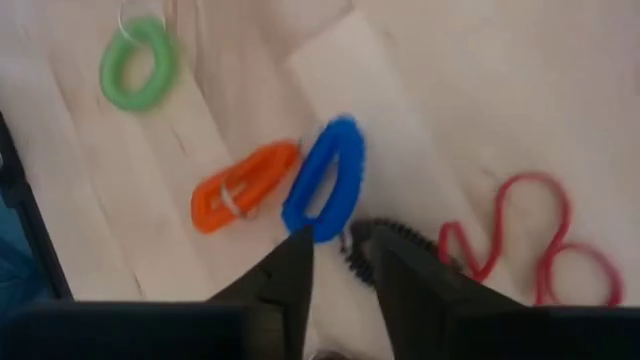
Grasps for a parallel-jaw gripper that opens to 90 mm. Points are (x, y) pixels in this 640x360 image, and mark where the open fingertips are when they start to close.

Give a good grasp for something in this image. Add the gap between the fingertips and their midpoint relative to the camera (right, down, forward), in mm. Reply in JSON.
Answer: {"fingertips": [[286, 254], [383, 104]], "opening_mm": 83, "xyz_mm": [7, 0, 149]}

